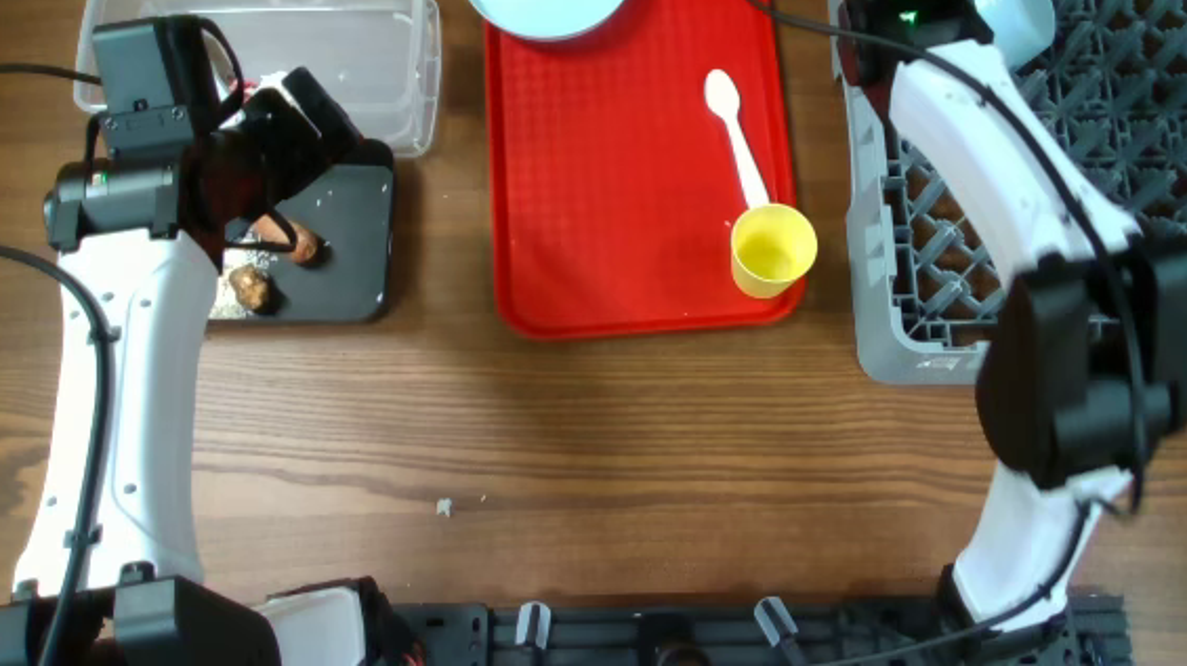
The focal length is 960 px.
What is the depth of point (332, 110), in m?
0.679
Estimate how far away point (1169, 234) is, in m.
0.483
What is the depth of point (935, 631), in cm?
72.1
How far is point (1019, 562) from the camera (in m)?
0.608
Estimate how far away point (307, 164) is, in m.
0.669
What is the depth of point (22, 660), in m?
0.383
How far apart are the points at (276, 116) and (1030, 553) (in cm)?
57.3
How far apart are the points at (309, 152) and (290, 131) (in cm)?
1.9
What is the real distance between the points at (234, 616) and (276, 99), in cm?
36.1
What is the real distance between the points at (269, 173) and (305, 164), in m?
0.034
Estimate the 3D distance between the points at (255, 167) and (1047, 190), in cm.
47.7
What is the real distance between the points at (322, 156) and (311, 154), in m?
0.007
